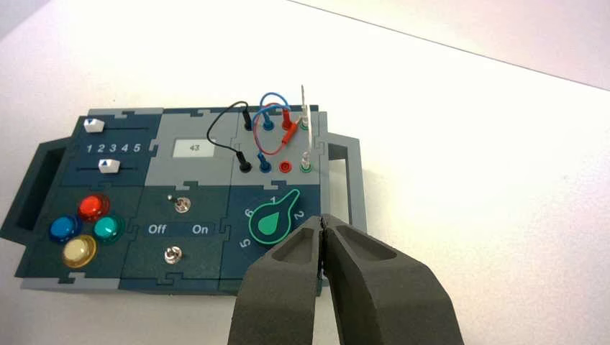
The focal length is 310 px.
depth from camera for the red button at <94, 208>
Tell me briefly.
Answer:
Estimated at 12.8 inches.
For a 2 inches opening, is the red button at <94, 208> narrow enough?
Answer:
yes
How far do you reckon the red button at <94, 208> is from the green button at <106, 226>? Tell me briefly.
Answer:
It comes to 1.1 inches.
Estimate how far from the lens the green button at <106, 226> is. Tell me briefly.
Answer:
Estimated at 12.5 inches.
